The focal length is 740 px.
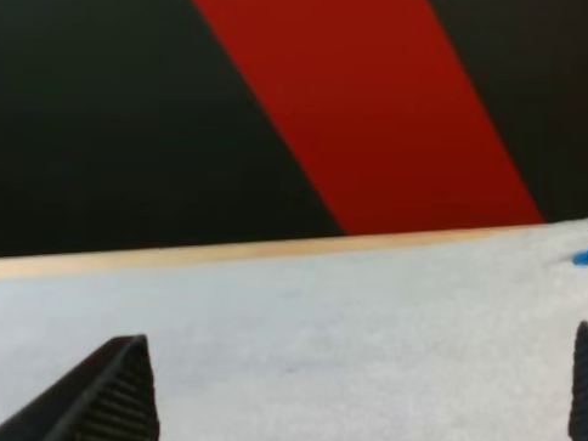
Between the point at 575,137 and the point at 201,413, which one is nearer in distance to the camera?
the point at 201,413

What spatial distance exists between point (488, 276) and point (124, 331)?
1.208 ft

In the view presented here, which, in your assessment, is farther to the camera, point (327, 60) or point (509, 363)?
point (327, 60)

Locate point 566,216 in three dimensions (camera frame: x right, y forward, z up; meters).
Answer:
(0.433, 1.164, 0.006)

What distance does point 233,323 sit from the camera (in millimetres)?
731

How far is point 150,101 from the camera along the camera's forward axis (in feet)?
3.897

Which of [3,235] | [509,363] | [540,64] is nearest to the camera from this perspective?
[509,363]

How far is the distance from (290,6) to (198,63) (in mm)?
172

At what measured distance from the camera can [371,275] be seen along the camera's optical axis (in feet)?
2.517

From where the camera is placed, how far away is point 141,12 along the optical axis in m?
1.118

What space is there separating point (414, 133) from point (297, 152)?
7.53 inches

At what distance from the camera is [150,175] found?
49.57 inches

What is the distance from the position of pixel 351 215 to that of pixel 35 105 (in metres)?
0.548

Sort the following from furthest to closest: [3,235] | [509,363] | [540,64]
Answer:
[3,235] → [540,64] → [509,363]

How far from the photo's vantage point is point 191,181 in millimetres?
1248

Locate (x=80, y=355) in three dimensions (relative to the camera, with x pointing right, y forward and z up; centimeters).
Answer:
(-20.5, 72.6, -13.0)

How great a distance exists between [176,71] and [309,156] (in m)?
0.244

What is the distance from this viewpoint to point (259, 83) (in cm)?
114.1

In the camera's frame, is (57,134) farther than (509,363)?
Yes

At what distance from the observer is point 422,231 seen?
1225mm

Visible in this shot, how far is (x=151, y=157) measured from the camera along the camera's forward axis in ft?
4.067

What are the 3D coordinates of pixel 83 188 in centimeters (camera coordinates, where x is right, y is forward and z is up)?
(-36.3, 129.9, 5.5)

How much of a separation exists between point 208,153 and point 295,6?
28.4 cm
